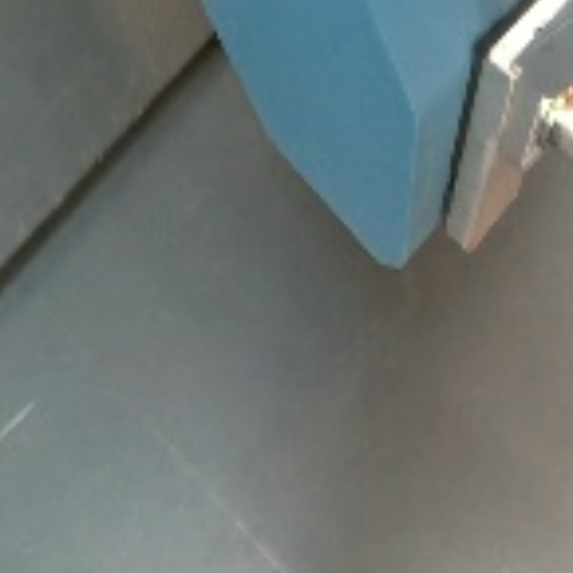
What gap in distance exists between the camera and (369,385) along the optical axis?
0.17 meters

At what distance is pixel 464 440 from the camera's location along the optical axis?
6.61 inches

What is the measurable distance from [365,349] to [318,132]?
5.9 centimetres

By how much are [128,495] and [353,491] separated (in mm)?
59

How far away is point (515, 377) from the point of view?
0.17 metres

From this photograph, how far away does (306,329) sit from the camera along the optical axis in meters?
0.18

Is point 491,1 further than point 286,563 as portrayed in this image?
No

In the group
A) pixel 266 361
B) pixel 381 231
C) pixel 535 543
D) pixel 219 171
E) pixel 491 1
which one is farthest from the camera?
pixel 219 171

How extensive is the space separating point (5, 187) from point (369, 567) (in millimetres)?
130

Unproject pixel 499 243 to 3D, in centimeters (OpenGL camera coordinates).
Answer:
(6.6, 1.0, -18.8)

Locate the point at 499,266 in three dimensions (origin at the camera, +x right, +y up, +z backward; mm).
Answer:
(65, 5, -185)

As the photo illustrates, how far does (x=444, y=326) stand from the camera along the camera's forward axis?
0.18m

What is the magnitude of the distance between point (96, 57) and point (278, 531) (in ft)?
0.40

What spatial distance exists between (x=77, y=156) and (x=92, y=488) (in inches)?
2.97

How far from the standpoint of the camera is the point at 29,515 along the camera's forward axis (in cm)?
16.9

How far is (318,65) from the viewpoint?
125mm

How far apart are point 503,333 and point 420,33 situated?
9.3 cm

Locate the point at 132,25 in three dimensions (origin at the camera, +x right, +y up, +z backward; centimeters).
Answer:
(-5.0, 6.4, -19.9)

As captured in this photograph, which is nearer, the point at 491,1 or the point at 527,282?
the point at 491,1

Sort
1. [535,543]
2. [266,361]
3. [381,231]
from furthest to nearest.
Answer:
[266,361], [535,543], [381,231]

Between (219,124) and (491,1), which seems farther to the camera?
(219,124)

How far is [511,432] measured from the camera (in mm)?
168

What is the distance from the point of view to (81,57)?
0.628ft
